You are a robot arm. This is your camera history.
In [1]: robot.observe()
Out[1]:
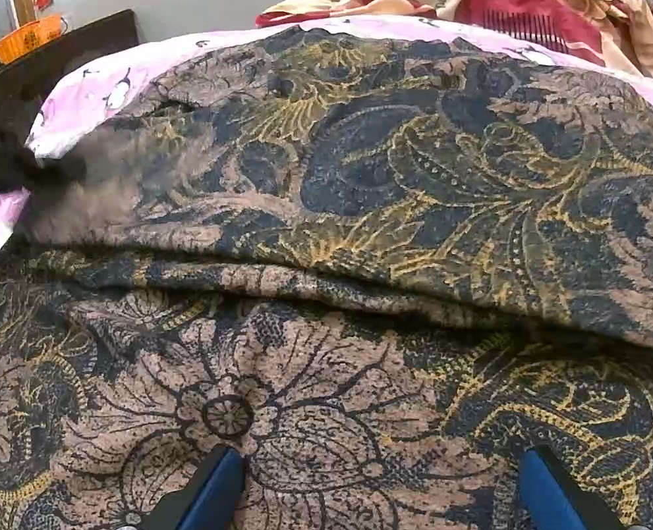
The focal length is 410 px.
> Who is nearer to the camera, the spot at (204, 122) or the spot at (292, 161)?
the spot at (292, 161)
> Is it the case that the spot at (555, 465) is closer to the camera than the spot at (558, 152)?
yes
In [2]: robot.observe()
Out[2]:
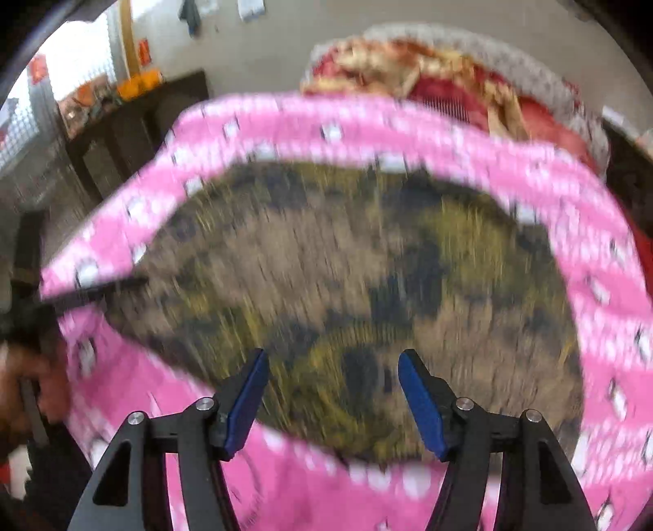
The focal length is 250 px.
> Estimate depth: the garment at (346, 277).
19.0 cm
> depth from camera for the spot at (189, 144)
36.6 cm
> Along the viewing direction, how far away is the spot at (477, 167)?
25.7 cm
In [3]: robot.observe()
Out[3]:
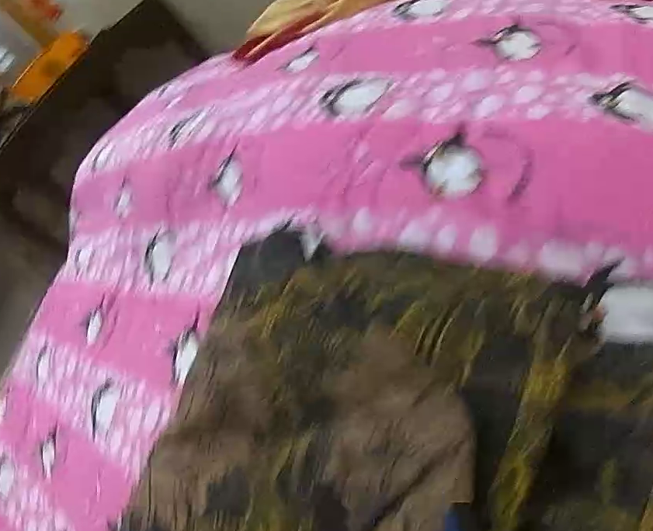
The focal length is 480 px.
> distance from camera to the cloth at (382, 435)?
15.7 cm
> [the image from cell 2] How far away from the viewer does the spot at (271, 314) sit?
17.4 cm
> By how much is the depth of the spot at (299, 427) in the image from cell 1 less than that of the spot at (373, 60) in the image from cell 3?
23.9 cm
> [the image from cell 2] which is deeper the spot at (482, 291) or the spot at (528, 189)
the spot at (528, 189)
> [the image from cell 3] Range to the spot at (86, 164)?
56.8 cm
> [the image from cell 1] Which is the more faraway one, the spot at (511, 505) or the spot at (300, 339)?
the spot at (300, 339)
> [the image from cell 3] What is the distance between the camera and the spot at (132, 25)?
143.1 cm
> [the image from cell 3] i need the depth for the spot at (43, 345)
49.3 cm
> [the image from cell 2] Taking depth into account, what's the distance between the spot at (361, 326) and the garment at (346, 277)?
4.2 cm
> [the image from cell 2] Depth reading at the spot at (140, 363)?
16.5 cm
